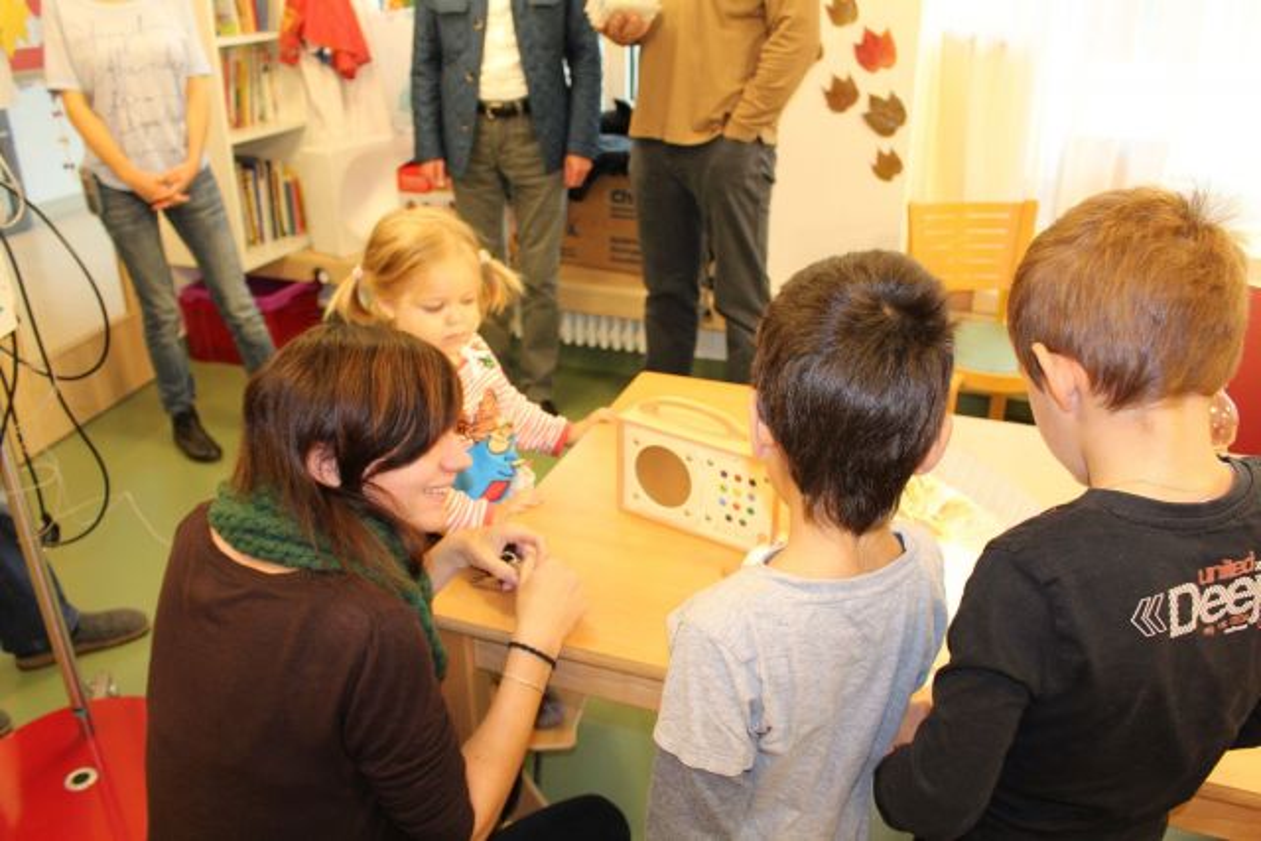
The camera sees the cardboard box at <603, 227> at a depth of 4.41 metres.
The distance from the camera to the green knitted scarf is 1.89 metres.
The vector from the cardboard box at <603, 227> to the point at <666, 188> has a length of 0.80 metres.
